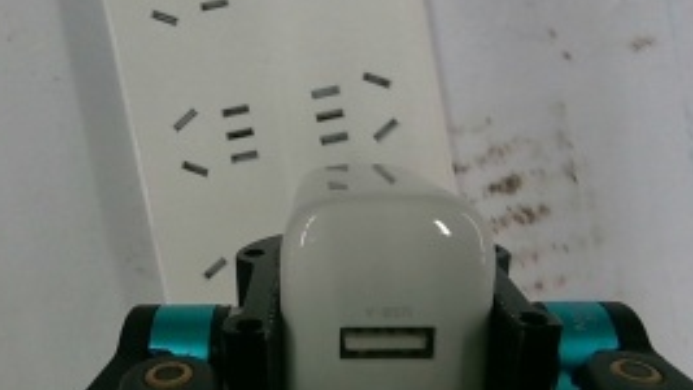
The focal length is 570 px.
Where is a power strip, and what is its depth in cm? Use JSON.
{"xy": [273, 35], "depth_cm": 15.3}
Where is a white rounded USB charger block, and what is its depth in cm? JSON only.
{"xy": [388, 276], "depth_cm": 8.1}
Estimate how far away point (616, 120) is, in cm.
17.7
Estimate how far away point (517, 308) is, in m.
0.08
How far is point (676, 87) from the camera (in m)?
0.17
